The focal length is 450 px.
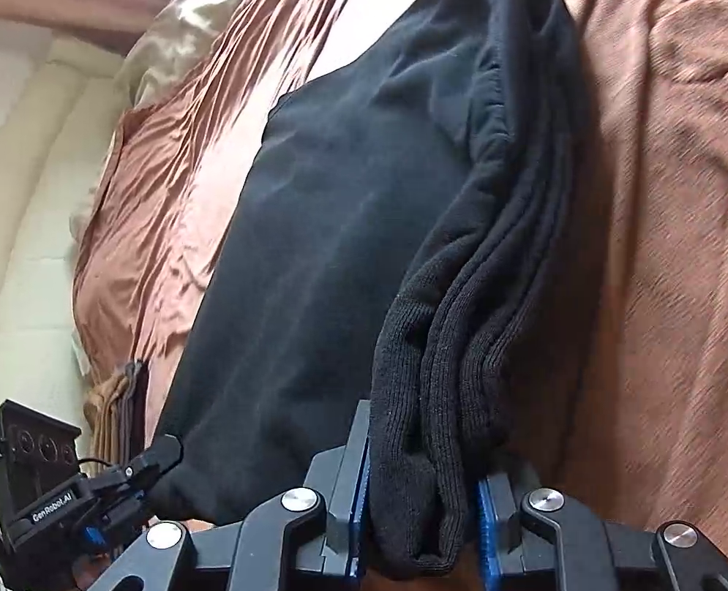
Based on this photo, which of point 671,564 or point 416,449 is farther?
point 416,449

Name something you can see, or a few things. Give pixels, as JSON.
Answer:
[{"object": "black garment", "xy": [347, 216]}]

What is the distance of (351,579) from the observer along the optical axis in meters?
0.07

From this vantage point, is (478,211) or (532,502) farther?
(478,211)

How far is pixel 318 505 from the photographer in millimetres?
81

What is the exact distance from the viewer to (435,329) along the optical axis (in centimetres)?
10.0

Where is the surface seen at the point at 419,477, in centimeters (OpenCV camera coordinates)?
(1.1, 3.7, 8.9)

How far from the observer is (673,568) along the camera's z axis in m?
0.05

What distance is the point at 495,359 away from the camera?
3.78 inches

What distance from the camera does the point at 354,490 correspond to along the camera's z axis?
3.39 inches

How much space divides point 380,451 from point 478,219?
0.192ft

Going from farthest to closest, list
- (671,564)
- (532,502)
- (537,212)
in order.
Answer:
(537,212)
(532,502)
(671,564)

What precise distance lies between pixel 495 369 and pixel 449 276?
24 mm

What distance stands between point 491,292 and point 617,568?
65mm

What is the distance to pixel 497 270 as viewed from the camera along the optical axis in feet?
0.34

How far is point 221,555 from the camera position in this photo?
0.232 feet

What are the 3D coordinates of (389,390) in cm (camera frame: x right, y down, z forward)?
(0.5, 2.0, 9.7)

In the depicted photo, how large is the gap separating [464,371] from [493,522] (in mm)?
33
